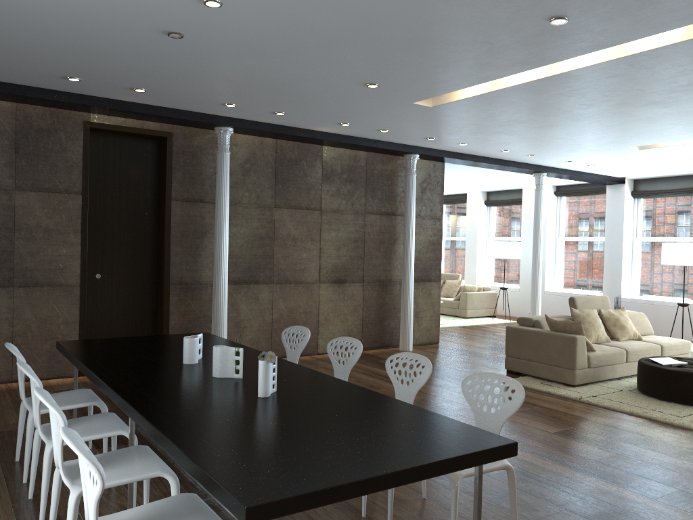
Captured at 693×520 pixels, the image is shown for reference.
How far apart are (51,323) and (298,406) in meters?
4.61

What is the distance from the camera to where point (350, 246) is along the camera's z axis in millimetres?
8592

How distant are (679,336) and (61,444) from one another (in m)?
10.9

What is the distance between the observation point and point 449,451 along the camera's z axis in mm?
2291

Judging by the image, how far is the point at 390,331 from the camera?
9.05m

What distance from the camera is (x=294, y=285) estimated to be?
8104mm

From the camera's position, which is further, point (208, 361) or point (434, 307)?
point (434, 307)

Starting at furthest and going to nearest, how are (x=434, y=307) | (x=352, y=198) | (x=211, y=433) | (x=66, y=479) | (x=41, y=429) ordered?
(x=434, y=307) → (x=352, y=198) → (x=41, y=429) → (x=66, y=479) → (x=211, y=433)

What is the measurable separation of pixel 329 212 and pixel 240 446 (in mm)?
6250

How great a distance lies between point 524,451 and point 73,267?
496 cm

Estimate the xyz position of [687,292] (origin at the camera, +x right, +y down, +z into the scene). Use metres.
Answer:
(6.26, 0.59, 11.03)

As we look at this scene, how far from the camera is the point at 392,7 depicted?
3733 mm

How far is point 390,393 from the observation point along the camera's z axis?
6.22 meters

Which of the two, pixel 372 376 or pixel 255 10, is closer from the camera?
pixel 255 10

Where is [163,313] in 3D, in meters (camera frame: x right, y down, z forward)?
(-2.17, 0.64, 7.13)

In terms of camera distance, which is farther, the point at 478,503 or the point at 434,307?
the point at 434,307

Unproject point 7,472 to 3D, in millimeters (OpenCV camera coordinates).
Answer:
(-2172, 1362, 3840)

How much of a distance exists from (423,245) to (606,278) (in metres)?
4.81

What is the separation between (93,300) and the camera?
689 cm

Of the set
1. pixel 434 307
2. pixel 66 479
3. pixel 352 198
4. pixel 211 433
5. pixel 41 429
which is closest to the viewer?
pixel 211 433

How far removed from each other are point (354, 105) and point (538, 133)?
264cm

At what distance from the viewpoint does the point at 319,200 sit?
27.2ft

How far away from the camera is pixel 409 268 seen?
8.84 metres
